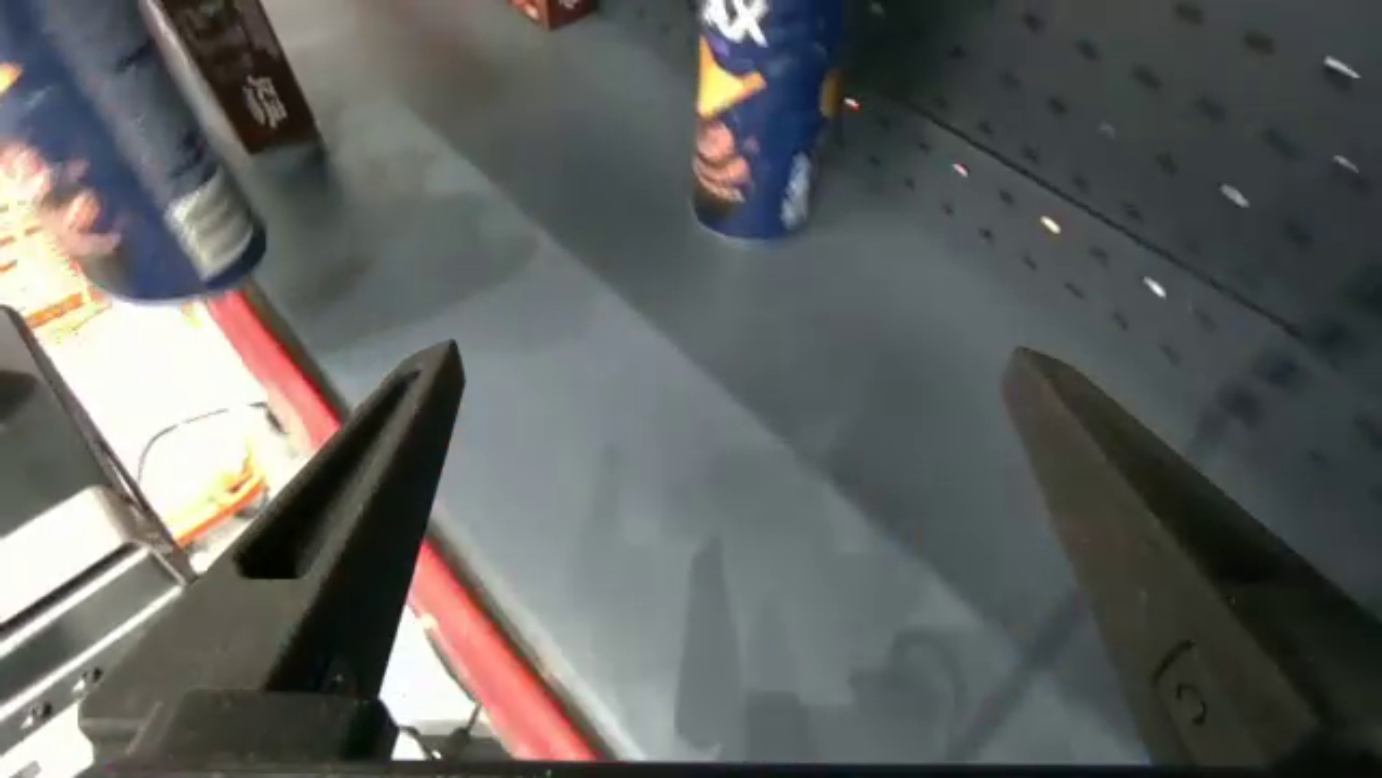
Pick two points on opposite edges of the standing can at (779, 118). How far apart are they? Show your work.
Real size: about 5.8 cm
Opposite edges: (697, 117), (827, 120)
Size in the image = sqrt((827 - 697)^2 + (120 - 117)^2) = 130 px
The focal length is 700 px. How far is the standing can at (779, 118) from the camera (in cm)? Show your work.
Depth = focal length * real size / size in the image = 700 * 5.8 / 130 = 31.2 cm
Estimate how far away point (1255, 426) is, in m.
0.31
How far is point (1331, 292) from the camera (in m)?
0.26
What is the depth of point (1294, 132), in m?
0.24
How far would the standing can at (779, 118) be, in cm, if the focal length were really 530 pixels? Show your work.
Depth = focal length * real size / size in the image = 530 * 5.8 / 130 = 23.6 cm
